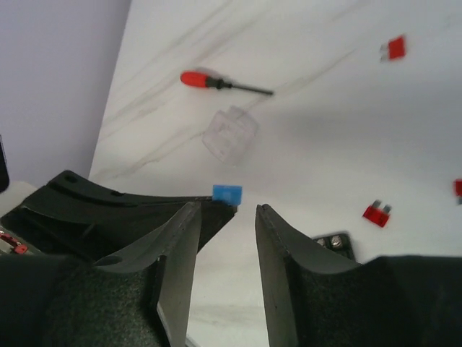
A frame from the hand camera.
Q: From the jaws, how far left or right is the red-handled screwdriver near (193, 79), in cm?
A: Left: 5.3 cm.
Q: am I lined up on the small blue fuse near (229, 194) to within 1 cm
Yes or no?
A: No.
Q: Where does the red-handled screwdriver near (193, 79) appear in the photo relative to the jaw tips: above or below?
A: Above.
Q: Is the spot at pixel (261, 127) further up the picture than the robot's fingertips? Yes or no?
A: Yes.
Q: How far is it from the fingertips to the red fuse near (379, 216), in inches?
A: 6.2 in.
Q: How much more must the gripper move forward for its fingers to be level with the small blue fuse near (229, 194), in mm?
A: 26 mm.
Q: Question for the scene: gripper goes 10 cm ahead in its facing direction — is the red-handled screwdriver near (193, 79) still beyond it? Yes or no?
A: Yes.
